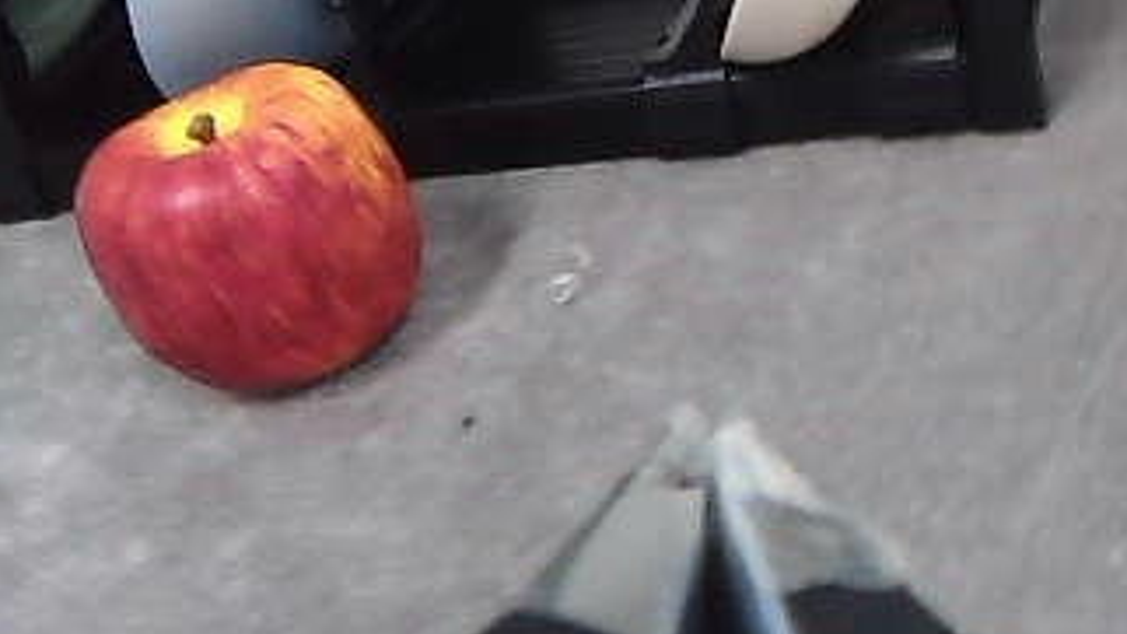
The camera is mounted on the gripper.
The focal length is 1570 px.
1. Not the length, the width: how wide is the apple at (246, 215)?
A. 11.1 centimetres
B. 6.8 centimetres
B.
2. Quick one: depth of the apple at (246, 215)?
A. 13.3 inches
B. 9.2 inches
A.
